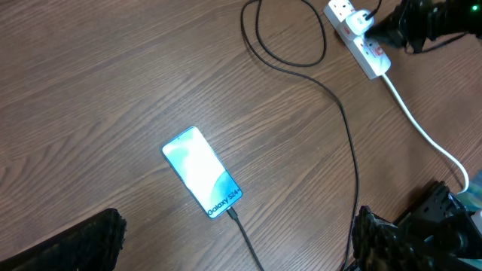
Q1. Can you estimate how long the phone is? Report lengths in millimeters.
A1. Probably 158 millimeters.

Q2. Does the phone measure less than 30 millimeters from side to side? Reply YES or NO.
A2. NO

Q3. need distance the phone located at (x=188, y=153) to the socket strip located at (x=369, y=53)
Report lengths in millimeters.
A3. They're about 462 millimeters apart.

Q4. Is the socket strip or the phone the nearer one?
A4. The phone is nearer the lens.

